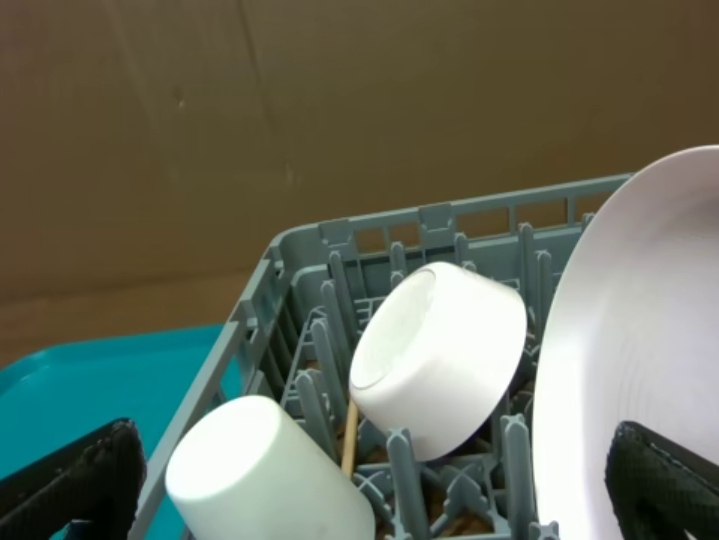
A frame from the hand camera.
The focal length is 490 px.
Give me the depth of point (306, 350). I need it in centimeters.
Roughly 43.1cm from the viewpoint.
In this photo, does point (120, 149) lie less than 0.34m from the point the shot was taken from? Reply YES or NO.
NO.
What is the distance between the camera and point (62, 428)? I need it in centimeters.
Looks like 42.5cm.
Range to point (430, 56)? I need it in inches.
About 20.4in.
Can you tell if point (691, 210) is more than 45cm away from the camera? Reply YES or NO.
NO.
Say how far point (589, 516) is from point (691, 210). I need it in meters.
About 0.135m, straight-line.
